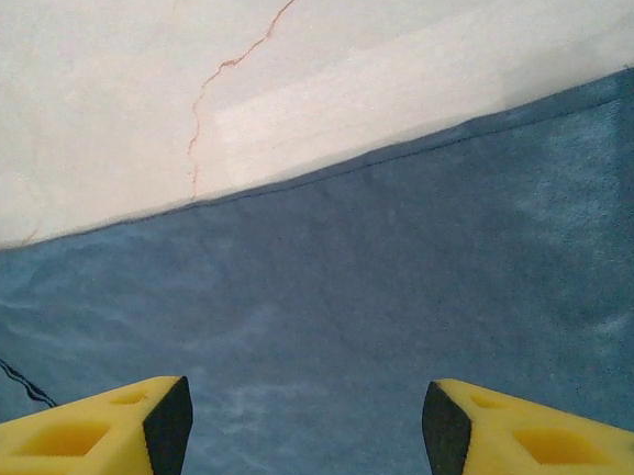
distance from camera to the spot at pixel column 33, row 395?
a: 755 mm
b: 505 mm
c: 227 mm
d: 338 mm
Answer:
d: 338 mm
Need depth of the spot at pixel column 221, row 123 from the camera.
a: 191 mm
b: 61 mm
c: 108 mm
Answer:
a: 191 mm
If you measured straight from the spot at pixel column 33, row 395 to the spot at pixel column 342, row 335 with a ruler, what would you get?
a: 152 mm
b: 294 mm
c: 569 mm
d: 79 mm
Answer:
b: 294 mm
